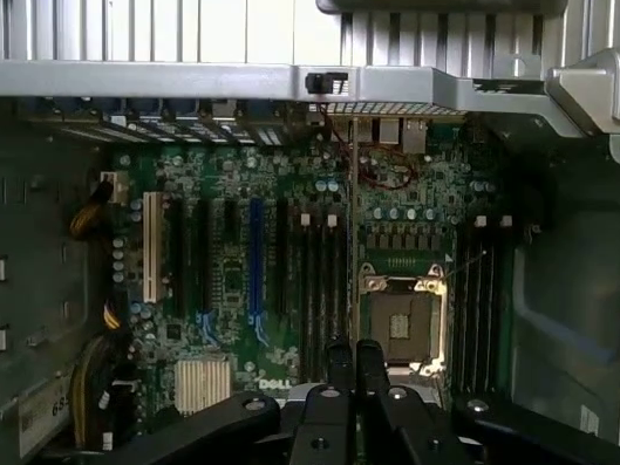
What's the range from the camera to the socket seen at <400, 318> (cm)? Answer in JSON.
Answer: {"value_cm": 37.4}
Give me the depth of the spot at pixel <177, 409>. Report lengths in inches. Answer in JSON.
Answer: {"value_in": 14.7}
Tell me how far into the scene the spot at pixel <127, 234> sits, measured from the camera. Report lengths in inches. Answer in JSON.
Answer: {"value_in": 14.5}
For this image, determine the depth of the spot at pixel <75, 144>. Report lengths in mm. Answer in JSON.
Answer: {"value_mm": 323}
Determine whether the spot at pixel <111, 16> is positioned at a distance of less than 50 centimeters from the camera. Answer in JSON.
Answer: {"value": true}
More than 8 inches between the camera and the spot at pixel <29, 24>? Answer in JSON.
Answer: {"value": true}
